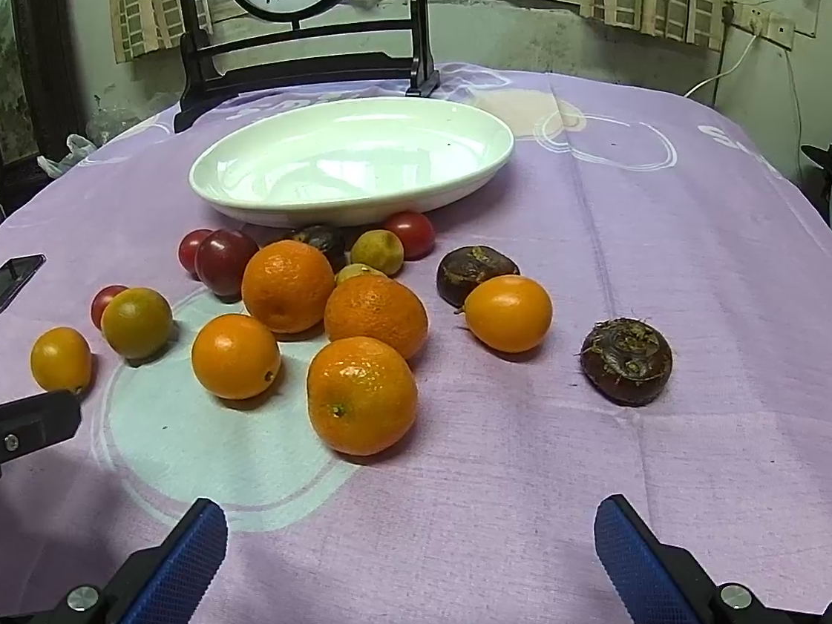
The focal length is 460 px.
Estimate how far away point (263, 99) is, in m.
0.56
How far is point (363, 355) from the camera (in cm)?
15.9
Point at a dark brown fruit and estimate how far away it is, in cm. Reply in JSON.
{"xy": [626, 360], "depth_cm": 18.0}
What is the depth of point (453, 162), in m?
0.34
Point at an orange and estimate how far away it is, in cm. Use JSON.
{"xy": [363, 393], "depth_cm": 15.4}
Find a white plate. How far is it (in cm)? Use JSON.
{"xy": [363, 159], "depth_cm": 35.5}
